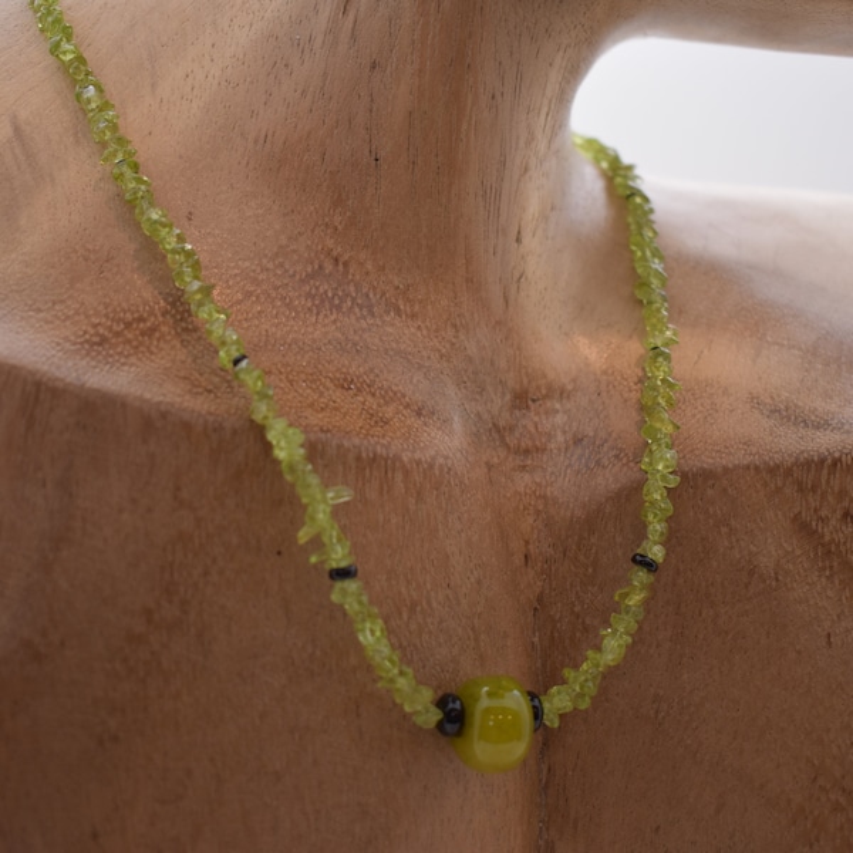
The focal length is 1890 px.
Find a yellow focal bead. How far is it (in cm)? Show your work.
Location: (494, 724)
Opposite edges: (491, 772), (498, 676)
Span in pixels = sqrt((498 - 491)^2 + (772 - 676)^2) = 96 px
Actual span: about 1.5 cm
Distance from the camera = focal length * actual span / span in pixels = 1890 * 1.5 / 96 = 29.5 cm
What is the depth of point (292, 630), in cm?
28.7
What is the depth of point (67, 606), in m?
0.278
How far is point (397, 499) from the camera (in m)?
0.296
